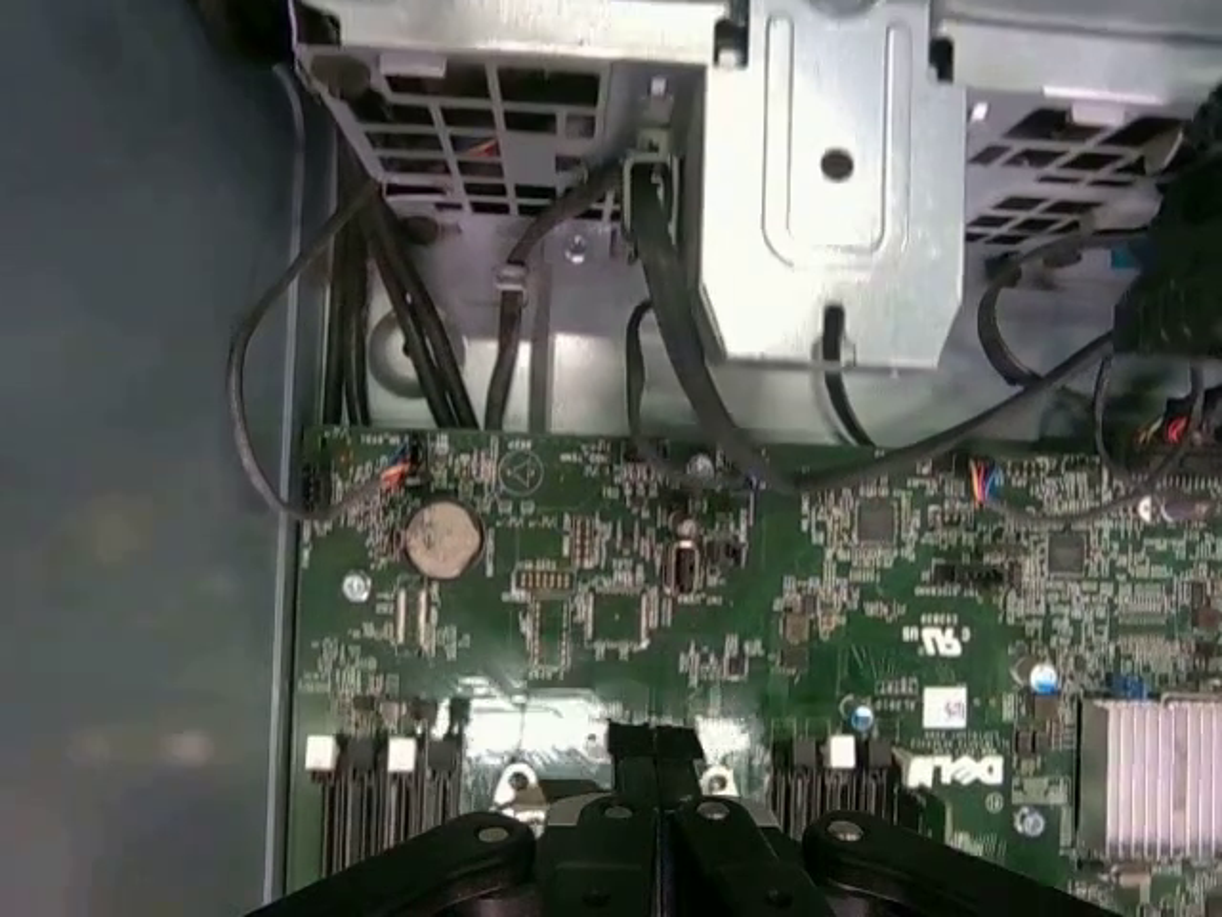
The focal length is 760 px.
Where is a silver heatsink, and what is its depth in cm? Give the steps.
Position in the image: (1152, 755)
Edges: (1150, 702), (1150, 858)
Span in pixels = 858 - 702 = 156 px
Real span ≈ 4.4 cm
Distance from the camera = focal length * real span / span in pixels = 760 * 4.4 / 156 = 21.4 cm
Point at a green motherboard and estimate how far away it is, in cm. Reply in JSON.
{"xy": [884, 644], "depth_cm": 21.9}
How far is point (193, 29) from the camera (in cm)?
14.6
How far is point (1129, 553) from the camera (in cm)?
22.4
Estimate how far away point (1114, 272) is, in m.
0.23
